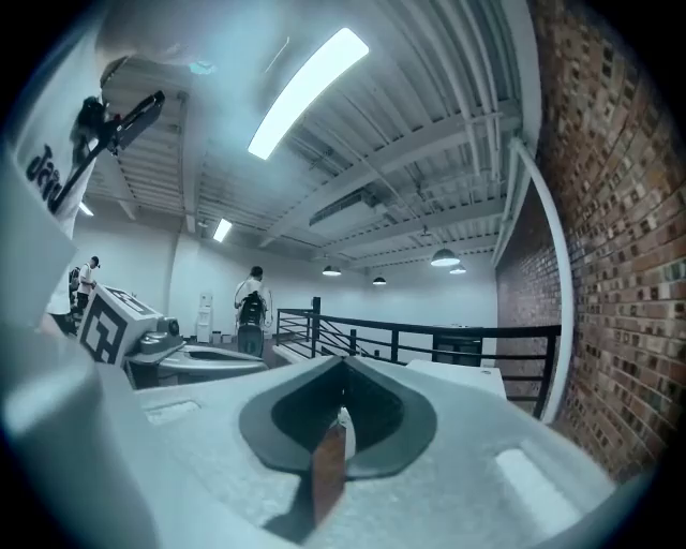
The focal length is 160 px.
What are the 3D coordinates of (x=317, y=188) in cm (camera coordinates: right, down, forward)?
(-44.1, -145.2, 252.5)

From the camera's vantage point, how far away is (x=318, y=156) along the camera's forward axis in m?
1.878

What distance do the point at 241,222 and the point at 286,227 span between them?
1.420 m

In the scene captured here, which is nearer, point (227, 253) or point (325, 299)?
point (227, 253)

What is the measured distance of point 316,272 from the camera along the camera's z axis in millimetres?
5939

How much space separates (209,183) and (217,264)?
7.235ft

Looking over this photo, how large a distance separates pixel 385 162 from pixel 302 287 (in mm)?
4617

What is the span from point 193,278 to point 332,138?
13.906 ft

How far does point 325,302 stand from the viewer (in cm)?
605.6

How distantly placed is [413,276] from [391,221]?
395.3 cm

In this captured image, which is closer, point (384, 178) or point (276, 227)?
point (384, 178)

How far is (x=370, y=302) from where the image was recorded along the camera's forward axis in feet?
25.603

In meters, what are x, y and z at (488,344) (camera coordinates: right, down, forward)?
(5.617, 2.761, 4.731)

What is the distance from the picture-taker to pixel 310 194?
105.27 inches

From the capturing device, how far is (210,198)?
2501 mm

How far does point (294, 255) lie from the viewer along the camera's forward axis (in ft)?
17.437

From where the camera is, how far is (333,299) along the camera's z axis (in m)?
6.393

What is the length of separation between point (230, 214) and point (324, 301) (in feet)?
13.717

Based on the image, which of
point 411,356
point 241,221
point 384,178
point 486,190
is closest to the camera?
point 384,178

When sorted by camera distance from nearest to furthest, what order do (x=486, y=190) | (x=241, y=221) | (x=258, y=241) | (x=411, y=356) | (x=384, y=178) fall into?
(x=384, y=178) < (x=486, y=190) < (x=241, y=221) < (x=258, y=241) < (x=411, y=356)

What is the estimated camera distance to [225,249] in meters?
3.777

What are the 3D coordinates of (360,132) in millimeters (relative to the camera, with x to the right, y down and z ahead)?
(194, -1636, 1507)

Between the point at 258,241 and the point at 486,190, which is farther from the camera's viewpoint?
the point at 258,241
